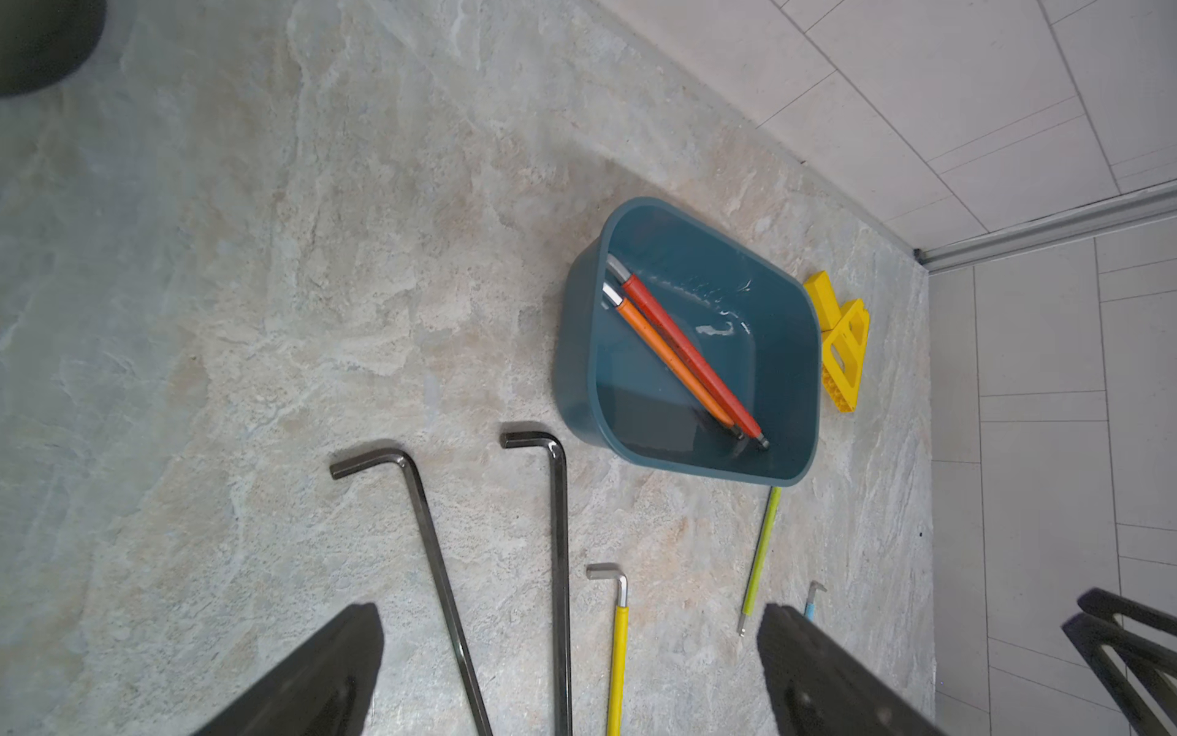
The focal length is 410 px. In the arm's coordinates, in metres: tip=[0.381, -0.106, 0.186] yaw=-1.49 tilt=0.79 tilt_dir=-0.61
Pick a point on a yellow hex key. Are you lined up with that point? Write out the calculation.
Yellow hex key: at (602, 571)
Where the gripper would land, going straight down: (413, 512)
Error right in the image ~ 0.131 m
Error up in the image ~ -0.051 m
Image right, in the arm's axes = (cos(yaw), sin(yaw)) = (cos(-1.49), sin(-1.49)) = (0.081, -0.997)
Image up, in the arm's axes = (-sin(yaw), cos(yaw)) = (0.997, 0.081)
Move = error right * image right + error up * image up = 0.131 * (0.081, -0.997) + (-0.051) * (0.997, 0.081) = (-0.040, -0.135) m
New position = tip + move = (0.381, -0.106) + (-0.040, -0.135) = (0.341, -0.241) m
Length of the move = sqrt((-0.040)**2 + (-0.135)**2) = 0.141 m
Lined up (within 0.02 m)? 0.141 >= 0.02, so no
